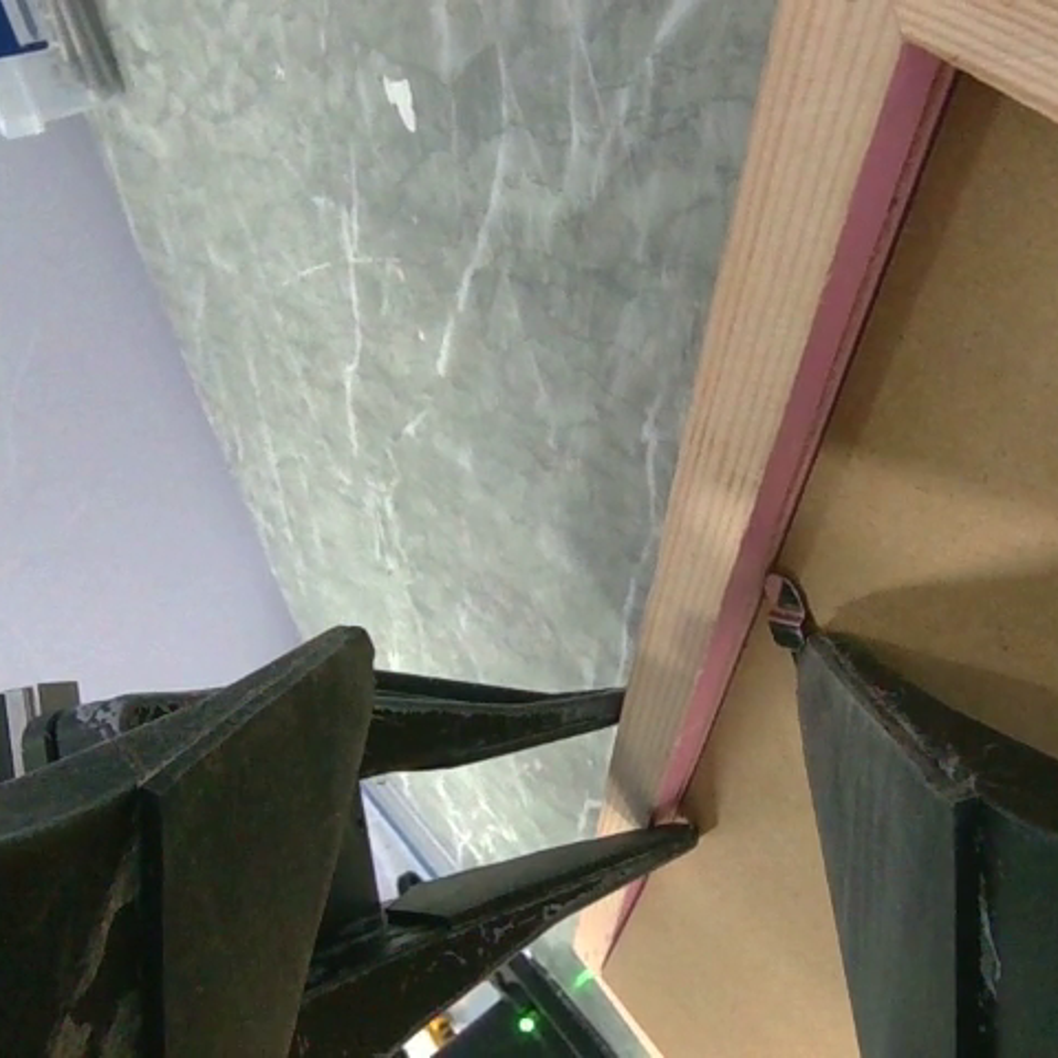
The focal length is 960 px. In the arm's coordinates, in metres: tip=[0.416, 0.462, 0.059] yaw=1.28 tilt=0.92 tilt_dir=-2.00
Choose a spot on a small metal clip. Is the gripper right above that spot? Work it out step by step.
Small metal clip: pixel (779, 609)
Spot straight below the gripper: (684, 587)
Error right in the image ≈ 0.014 m
Error up in the image ≈ 0.004 m
Image right, in the arm's axes = (cos(yaw), sin(yaw)) = (cos(1.28), sin(1.28)) = (0.287, 0.958)
Image up, in the arm's axes = (-sin(yaw), cos(yaw)) = (-0.958, 0.287)
Move = error right × image right + error up × image up = 0.014 × (0.287, 0.958) + 0.004 × (-0.958, 0.287) = (0.000, 0.015) m
Goal = tip + move = (0.416, 0.462) + (0.000, 0.015) = (0.416, 0.477) m
Distance to move = √(0.000² + 0.015²) = 0.015 m
Lined up (within 0.02 m)? 0.015 < 0.02, so yes
